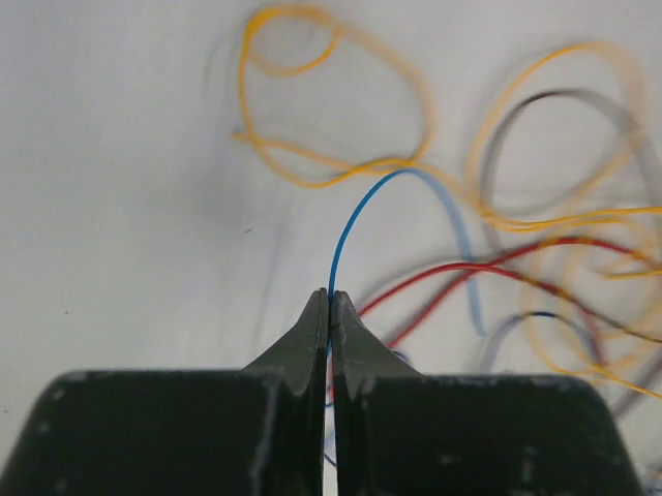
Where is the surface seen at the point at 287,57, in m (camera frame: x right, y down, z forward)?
(-0.020, -0.083, 0.172)

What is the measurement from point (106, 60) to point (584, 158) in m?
0.22

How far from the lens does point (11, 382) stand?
0.20 meters

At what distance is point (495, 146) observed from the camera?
191 mm

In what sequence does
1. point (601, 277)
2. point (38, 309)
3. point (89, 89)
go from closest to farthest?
point (89, 89) < point (38, 309) < point (601, 277)

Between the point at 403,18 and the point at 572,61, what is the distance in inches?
3.21

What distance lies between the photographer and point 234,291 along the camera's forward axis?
20.0cm

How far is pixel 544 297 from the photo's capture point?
0.710 feet

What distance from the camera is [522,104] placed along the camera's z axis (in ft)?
0.61

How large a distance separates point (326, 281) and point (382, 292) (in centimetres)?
2.9

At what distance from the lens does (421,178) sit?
19.2cm

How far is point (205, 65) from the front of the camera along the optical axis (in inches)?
6.69

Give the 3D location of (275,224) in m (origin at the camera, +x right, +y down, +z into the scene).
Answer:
(-0.028, -0.012, 0.192)

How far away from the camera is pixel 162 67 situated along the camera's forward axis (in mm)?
169

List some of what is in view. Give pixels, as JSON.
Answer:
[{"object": "blue cable", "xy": [352, 222]}]

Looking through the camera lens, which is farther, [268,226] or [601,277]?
[601,277]

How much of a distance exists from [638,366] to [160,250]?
274mm
